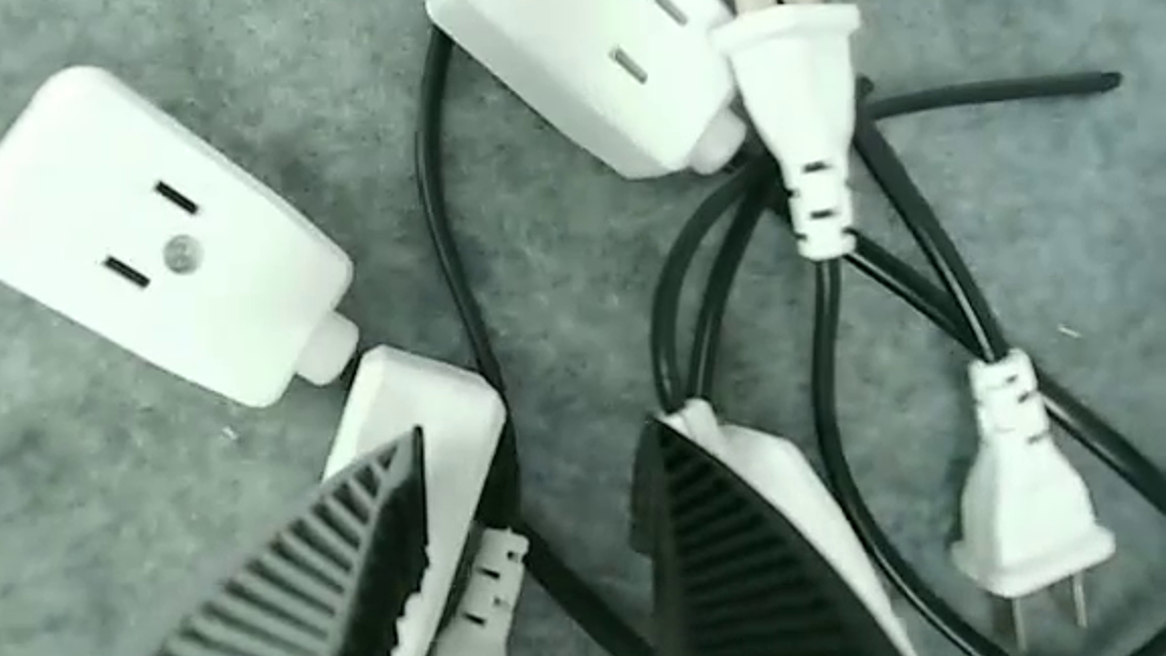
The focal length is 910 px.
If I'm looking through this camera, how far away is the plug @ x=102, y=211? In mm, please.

122 millimeters

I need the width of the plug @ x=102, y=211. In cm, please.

2.8 centimeters

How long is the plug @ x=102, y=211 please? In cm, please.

5.4 centimeters

